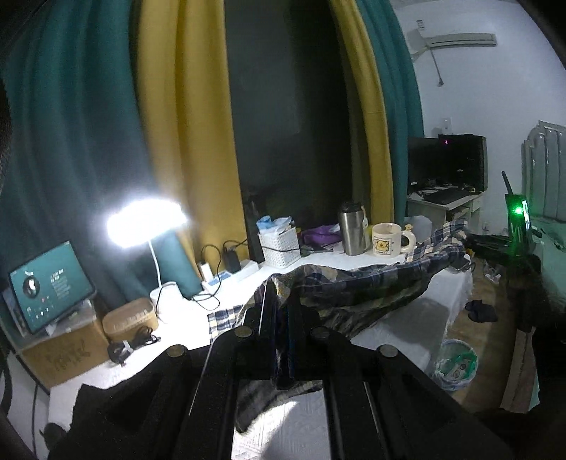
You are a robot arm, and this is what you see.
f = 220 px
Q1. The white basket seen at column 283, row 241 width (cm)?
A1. Somewhere near 11.7 centimeters.

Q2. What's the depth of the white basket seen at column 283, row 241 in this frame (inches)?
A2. Roughly 26.1 inches from the viewpoint.

